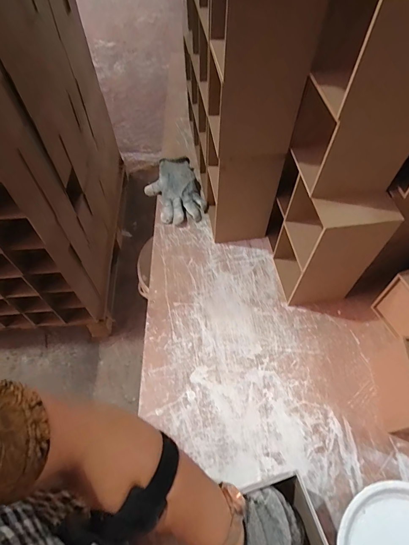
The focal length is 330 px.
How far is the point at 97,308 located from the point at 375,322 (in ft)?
3.101

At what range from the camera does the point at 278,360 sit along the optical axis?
0.543 meters

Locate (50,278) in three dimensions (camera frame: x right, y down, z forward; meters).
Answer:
(-0.471, 0.019, 0.992)

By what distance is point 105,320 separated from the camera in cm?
125.7

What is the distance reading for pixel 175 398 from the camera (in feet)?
1.676

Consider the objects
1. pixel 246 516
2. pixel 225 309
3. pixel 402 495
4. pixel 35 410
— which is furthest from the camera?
pixel 225 309

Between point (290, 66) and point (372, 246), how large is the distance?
0.271 meters

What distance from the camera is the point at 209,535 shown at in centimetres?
28.6

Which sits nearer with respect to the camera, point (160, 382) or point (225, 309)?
point (160, 382)

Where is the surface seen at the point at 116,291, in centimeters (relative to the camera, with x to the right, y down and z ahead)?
(-36.9, 7.9, 136.8)

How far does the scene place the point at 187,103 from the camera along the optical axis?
0.870 metres

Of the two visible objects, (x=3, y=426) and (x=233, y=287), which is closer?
(x=3, y=426)

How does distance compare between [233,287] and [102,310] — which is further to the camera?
[102,310]

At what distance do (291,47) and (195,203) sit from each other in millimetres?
365

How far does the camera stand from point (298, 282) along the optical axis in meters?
0.531

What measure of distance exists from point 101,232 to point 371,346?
1130 millimetres

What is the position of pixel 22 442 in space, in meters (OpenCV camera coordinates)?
(-0.118, 0.110, 0.211)

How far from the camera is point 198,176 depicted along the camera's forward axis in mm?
786

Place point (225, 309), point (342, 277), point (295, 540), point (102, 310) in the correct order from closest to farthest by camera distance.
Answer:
1. point (295, 540)
2. point (342, 277)
3. point (225, 309)
4. point (102, 310)

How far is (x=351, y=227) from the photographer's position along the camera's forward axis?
0.423 m

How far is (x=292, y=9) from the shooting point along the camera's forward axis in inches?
14.67

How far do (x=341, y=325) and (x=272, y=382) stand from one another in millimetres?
167

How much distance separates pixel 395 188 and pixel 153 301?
42.8cm
